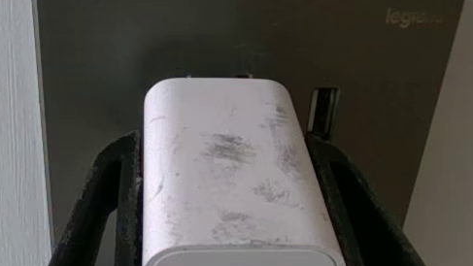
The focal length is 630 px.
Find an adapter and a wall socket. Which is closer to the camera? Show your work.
Adapter: pixel (236, 236), depth ~ 8.8 cm
Wall socket: pixel (119, 42), depth ~ 12.3 cm
Comparison: 8.8 < 12.3
Closer to the camera: adapter
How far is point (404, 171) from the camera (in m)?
0.144
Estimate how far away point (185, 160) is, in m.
0.100
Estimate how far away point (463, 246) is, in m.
0.166
